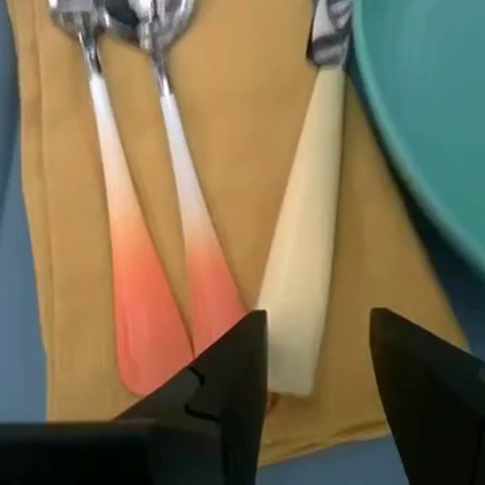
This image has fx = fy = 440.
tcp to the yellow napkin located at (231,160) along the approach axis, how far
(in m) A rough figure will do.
~0.05 meters.
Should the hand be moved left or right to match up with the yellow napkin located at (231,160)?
Left.
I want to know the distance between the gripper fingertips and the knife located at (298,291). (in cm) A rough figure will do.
~2 centimeters.
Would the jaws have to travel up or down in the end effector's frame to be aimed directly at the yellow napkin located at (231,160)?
Up.
